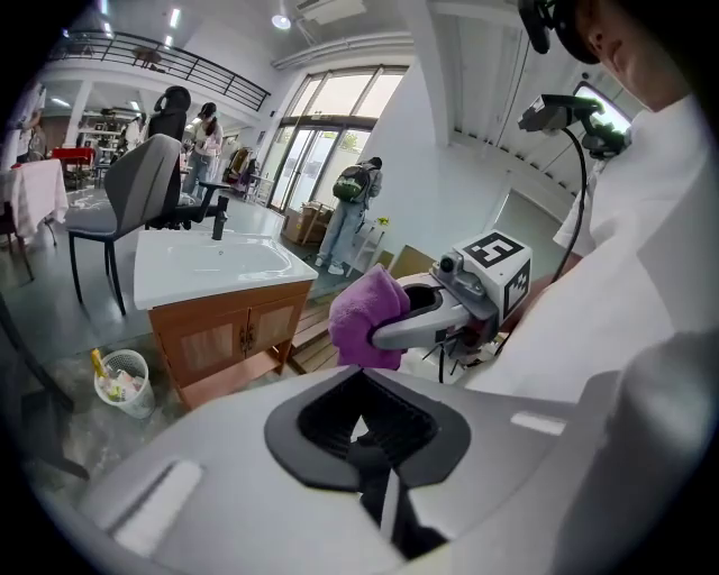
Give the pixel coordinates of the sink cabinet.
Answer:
[229,338]

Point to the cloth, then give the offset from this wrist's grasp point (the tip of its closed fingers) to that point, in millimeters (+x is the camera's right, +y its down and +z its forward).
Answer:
(364,317), offset (-2, -22, 51)

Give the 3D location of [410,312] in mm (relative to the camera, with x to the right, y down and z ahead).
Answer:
(53, 28, 165)

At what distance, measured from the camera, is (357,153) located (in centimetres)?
315.9

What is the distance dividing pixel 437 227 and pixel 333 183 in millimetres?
2535

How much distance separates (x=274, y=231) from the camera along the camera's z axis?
279.0cm

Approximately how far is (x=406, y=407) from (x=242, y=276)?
0.57m

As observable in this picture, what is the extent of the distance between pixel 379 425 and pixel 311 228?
292.1 cm

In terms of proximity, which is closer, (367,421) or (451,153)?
(367,421)

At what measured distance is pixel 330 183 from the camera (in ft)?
11.47

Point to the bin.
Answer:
[120, 379]

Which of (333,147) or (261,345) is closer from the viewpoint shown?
(261,345)

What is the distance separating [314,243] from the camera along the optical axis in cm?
289.8

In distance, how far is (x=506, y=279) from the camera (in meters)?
0.12

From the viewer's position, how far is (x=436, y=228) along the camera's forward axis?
7.720ft

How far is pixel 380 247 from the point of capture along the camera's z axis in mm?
2749

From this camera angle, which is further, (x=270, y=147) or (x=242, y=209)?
(x=270, y=147)

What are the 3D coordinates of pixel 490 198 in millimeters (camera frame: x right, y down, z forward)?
(1934, -1273, 1953)

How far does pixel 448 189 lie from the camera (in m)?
2.19

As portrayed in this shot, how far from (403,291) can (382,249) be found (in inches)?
104.51
